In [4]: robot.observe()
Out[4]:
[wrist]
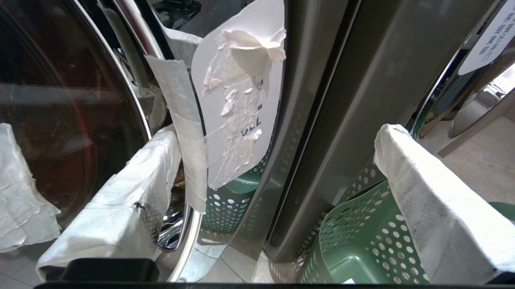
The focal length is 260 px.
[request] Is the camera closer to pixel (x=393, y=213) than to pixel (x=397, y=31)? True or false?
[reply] false
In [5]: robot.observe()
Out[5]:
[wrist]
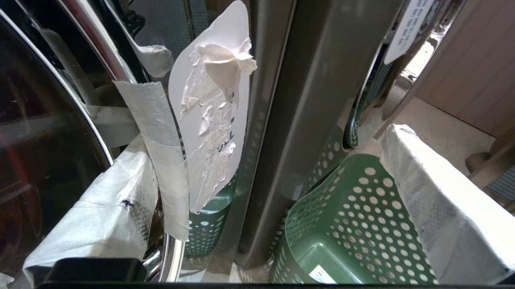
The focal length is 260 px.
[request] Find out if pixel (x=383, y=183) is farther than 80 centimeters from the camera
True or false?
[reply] false
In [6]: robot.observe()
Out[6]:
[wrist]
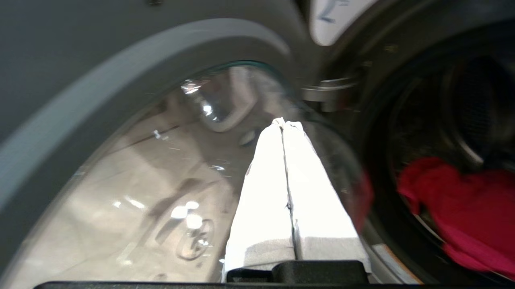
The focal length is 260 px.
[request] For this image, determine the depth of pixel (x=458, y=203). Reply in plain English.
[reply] Seen from the camera, pixel (x=458, y=203) lies at a depth of 46.0 centimeters.
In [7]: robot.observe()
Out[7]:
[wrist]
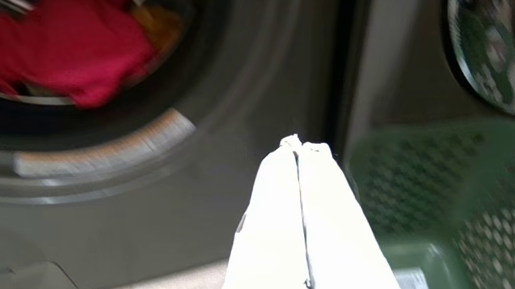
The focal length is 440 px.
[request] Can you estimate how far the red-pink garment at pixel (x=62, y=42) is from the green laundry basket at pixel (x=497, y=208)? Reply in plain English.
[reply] Measured point to point, the green laundry basket at pixel (x=497, y=208) and the red-pink garment at pixel (x=62, y=42) are 70.8 centimeters apart.
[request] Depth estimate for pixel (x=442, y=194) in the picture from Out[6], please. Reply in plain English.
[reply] The distance between the lens and pixel (x=442, y=194) in the picture from Out[6] is 47.7 centimeters.
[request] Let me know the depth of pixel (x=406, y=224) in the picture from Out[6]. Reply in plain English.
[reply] Pixel (x=406, y=224) in the picture from Out[6] has a depth from the camera of 49.2 centimeters.
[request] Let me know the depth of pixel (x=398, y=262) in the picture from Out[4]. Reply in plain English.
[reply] Pixel (x=398, y=262) in the picture from Out[4] appears at a camera distance of 54.9 centimeters.
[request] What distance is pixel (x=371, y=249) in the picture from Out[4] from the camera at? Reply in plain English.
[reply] Along the camera's viewing axis, pixel (x=371, y=249) in the picture from Out[4] is 60.2 centimeters out.
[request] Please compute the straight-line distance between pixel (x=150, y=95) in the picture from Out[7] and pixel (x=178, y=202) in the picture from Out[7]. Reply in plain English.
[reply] Pixel (x=150, y=95) in the picture from Out[7] and pixel (x=178, y=202) in the picture from Out[7] sit about 17.1 centimeters from each other.
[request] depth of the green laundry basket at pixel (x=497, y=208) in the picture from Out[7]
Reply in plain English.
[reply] As far as I can tell, the green laundry basket at pixel (x=497, y=208) in the picture from Out[7] is 70.1 centimeters from the camera.
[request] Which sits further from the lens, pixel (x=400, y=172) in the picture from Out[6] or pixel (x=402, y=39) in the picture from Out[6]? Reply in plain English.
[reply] Between pixel (x=400, y=172) in the picture from Out[6] and pixel (x=402, y=39) in the picture from Out[6], the one that lies farther from the camera is pixel (x=400, y=172) in the picture from Out[6].
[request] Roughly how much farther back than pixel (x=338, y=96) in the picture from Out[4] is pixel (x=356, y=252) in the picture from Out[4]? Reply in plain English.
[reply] Subtracting the depth of pixel (x=338, y=96) in the picture from Out[4] from that of pixel (x=356, y=252) in the picture from Out[4] gives 40.2 centimeters.
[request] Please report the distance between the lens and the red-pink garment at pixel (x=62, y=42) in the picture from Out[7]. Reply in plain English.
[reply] The camera is separated from the red-pink garment at pixel (x=62, y=42) in the picture from Out[7] by 60.2 centimeters.
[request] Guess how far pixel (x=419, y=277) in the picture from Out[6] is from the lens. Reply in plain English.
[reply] Pixel (x=419, y=277) in the picture from Out[6] is at a depth of 44.7 centimeters.
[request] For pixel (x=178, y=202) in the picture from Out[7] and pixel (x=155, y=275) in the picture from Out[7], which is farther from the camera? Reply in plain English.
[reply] Depth comparison of pixel (x=178, y=202) in the picture from Out[7] and pixel (x=155, y=275) in the picture from Out[7]: the farther is pixel (x=155, y=275) in the picture from Out[7].
